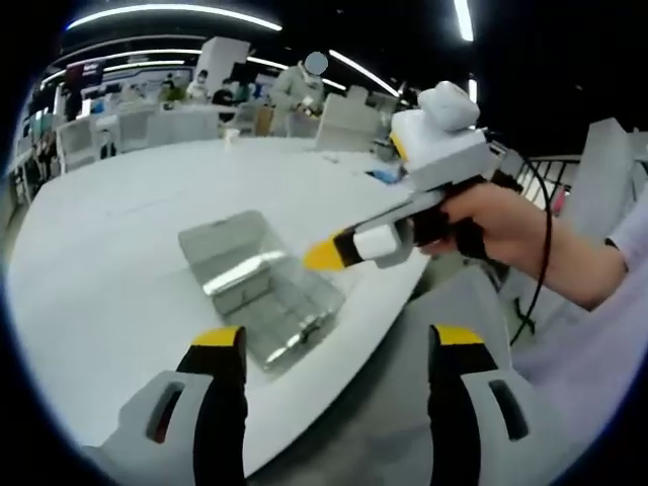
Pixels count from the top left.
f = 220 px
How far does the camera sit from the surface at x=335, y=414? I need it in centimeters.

about 20.7 cm

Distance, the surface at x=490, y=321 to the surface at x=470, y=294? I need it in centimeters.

about 7.1 cm

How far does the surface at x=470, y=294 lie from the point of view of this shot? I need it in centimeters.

about 27.2 cm

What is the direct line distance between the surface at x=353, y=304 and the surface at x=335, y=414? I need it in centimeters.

about 19.9 cm

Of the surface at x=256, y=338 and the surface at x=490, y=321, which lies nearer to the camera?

the surface at x=490, y=321

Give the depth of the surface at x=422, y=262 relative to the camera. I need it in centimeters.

about 54.8 cm

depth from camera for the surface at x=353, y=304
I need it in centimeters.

about 37.1 cm

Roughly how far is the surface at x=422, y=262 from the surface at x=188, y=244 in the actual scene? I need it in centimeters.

about 54.1 cm

